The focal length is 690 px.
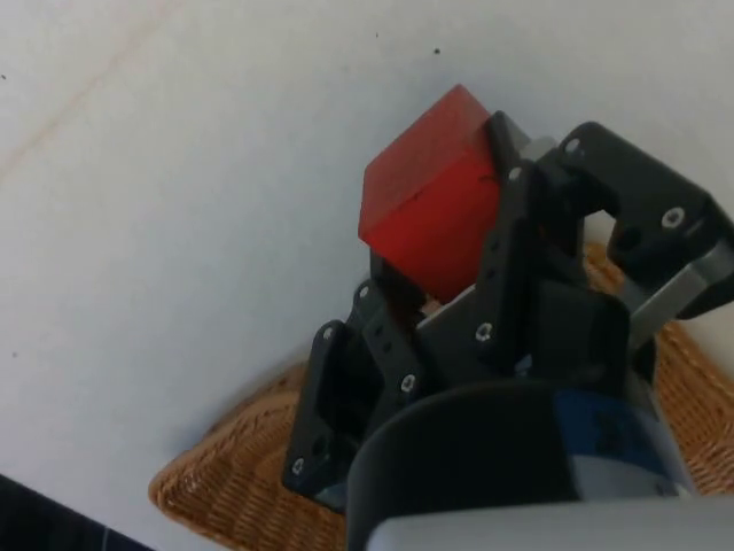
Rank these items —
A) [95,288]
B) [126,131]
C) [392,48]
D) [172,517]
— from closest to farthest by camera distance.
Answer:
1. [392,48]
2. [126,131]
3. [95,288]
4. [172,517]

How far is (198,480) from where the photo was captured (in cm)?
56.3

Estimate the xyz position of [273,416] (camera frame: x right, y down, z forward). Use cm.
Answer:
(-6.3, 8.4, 45.6)

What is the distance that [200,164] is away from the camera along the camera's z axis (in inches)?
16.14

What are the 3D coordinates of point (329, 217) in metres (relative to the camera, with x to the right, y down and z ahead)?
(-0.024, -0.043, 0.427)

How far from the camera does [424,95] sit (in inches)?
14.57

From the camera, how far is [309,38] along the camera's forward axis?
13.99 inches

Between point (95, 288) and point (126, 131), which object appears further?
point (95, 288)

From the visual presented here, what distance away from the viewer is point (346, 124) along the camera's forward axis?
1.262 ft

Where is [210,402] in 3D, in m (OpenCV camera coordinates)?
(-0.126, 0.091, 0.554)

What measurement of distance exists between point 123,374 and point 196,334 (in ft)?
0.268

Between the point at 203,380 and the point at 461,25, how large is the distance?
1.072ft

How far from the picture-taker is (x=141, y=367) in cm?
53.4

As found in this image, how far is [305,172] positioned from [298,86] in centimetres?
5.3

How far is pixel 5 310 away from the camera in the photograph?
0.506 meters

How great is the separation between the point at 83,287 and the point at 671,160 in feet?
1.251

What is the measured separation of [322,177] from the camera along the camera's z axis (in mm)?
409

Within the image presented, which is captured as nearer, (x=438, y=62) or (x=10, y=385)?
(x=438, y=62)

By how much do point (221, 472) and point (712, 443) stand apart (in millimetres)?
371

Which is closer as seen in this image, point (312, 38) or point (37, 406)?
point (312, 38)

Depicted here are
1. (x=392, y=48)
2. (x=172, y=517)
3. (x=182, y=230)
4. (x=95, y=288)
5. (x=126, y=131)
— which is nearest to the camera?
(x=392, y=48)

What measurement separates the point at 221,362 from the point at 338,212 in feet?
0.550

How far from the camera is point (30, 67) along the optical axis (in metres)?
0.380
